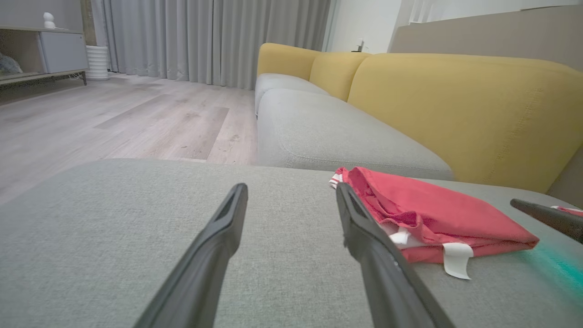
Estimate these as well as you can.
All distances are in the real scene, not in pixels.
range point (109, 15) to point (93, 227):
3.95 metres
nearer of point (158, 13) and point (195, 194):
point (195, 194)
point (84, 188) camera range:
0.27 metres
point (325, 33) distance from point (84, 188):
3.74 metres
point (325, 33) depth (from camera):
3.26 metres
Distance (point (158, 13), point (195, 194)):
3.72 metres
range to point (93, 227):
0.21 metres
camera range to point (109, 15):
2.74 metres
